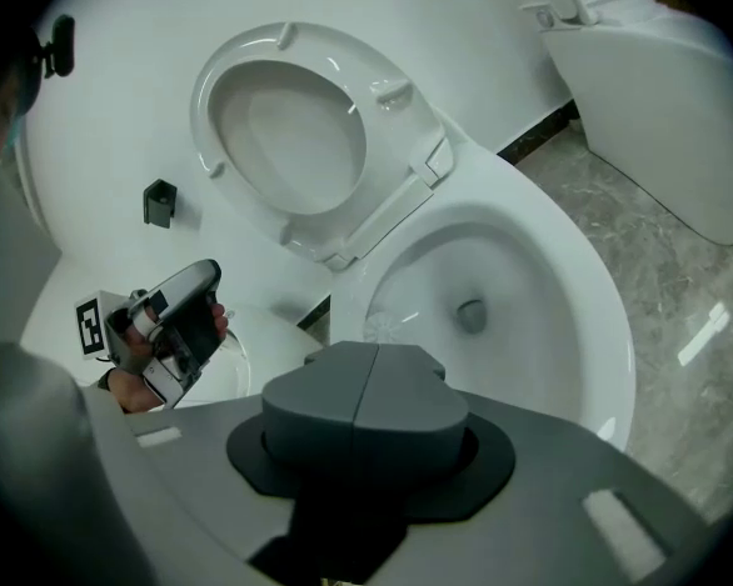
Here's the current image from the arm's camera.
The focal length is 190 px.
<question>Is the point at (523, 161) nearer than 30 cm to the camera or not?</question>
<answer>No</answer>
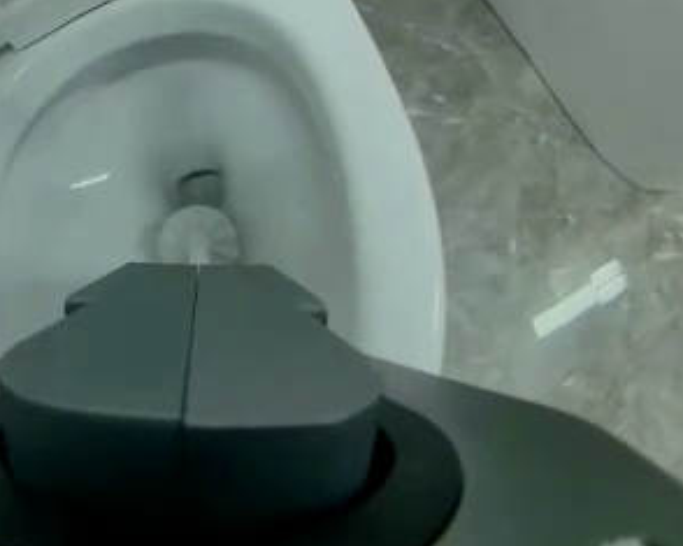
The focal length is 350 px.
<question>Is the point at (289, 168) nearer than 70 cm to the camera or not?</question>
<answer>Yes</answer>
